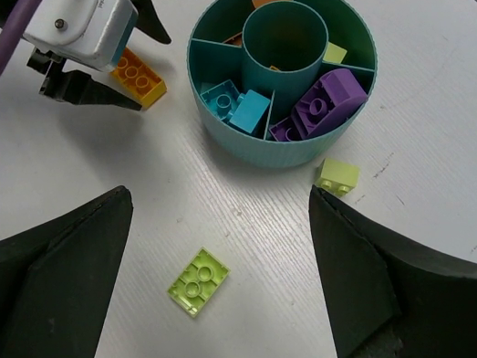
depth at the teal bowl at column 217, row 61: 304mm
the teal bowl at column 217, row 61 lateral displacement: left 10mm
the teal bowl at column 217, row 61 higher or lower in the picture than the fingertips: higher
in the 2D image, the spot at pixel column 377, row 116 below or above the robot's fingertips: above
